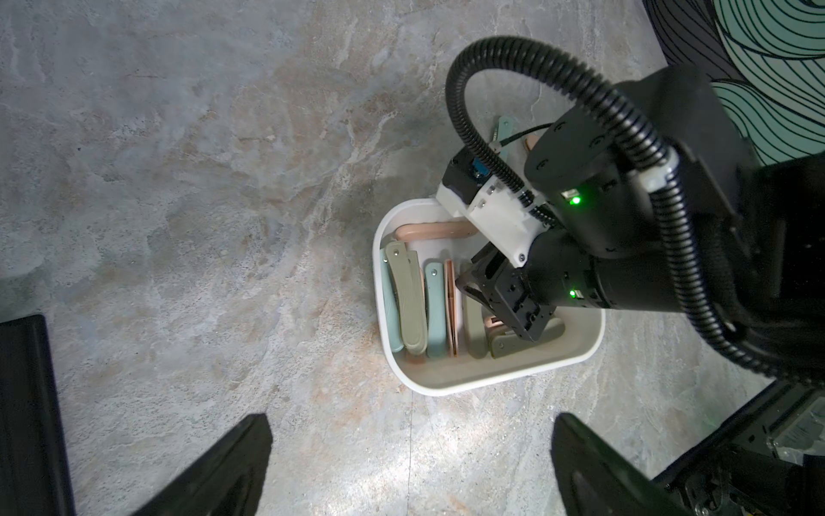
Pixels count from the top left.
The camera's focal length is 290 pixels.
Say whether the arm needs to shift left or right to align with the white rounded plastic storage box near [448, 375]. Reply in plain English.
I'd say right.
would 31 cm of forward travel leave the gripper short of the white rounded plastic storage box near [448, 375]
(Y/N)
N
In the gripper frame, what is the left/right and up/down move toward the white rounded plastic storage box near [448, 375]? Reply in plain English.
It's 3.9 cm right and 12.5 cm down in the gripper's frame.
